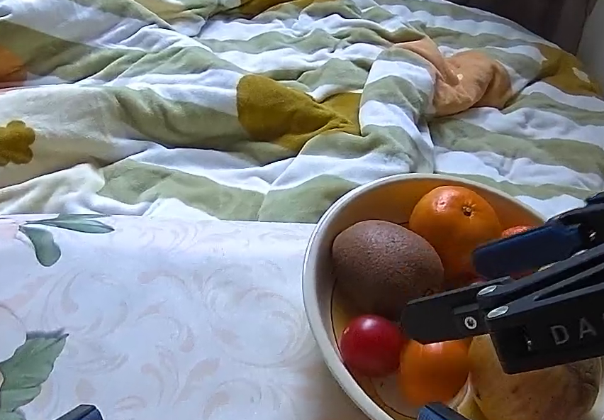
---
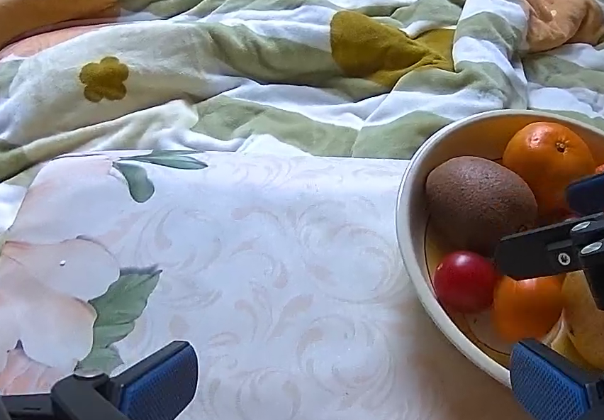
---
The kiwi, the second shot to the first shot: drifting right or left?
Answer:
left
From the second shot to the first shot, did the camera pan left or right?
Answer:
right
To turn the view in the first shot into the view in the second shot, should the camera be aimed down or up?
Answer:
down
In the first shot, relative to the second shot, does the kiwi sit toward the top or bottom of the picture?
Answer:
bottom
